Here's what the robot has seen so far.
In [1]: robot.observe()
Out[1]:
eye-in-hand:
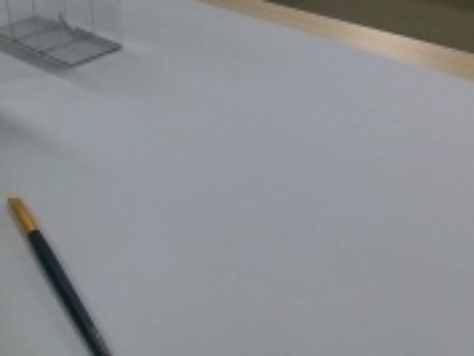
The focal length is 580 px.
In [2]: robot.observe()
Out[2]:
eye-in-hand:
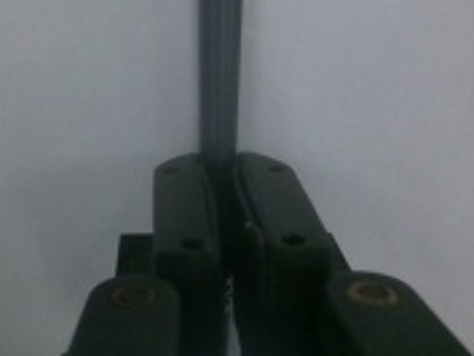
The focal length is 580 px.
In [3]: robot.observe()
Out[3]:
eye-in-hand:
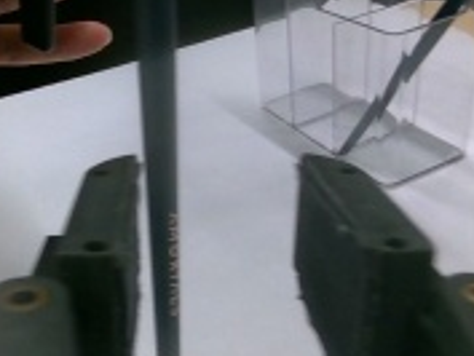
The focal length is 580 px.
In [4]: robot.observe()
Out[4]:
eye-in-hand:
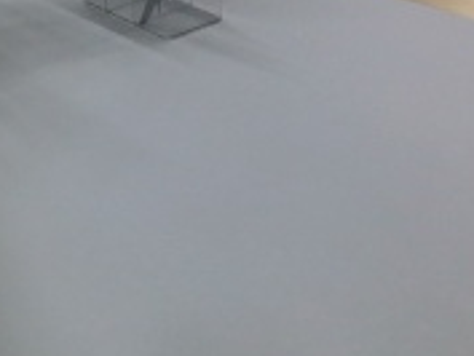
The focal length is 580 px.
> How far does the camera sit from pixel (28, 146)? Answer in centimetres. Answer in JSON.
{"answer_cm": 32.2}
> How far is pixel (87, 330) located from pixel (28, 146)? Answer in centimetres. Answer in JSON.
{"answer_cm": 14.3}
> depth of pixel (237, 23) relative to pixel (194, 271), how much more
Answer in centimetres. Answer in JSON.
{"answer_cm": 21.2}
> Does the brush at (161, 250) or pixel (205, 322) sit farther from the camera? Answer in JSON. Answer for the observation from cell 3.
{"answer": "pixel (205, 322)"}
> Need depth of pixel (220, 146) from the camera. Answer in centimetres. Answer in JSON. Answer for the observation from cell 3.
{"answer_cm": 36.9}
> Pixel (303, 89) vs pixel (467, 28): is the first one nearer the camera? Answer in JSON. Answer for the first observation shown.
{"answer": true}
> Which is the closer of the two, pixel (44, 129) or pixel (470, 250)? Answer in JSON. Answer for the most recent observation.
{"answer": "pixel (470, 250)"}
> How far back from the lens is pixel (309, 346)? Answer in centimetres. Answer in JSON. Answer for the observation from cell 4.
{"answer_cm": 21.4}
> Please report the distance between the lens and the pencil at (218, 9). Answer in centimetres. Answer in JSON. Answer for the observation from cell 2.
{"answer_cm": 10.0}
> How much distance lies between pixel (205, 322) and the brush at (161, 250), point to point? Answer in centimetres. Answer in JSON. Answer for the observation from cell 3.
{"answer_cm": 14.2}
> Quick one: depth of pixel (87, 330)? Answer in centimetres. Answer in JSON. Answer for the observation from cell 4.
{"answer_cm": 21.9}
